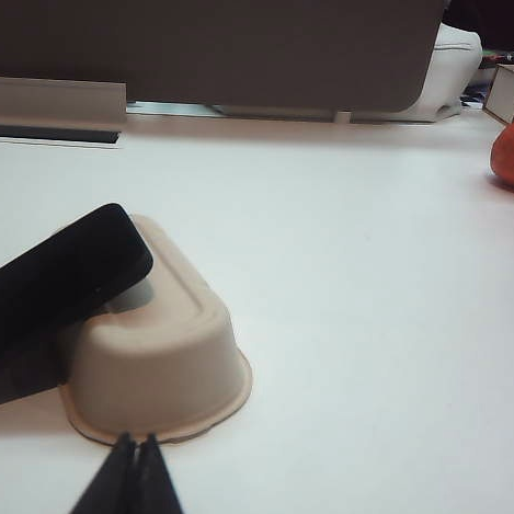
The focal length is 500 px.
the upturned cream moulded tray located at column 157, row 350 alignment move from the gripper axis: 9 mm to the left, then 91 mm down
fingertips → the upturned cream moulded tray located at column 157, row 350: 160 mm
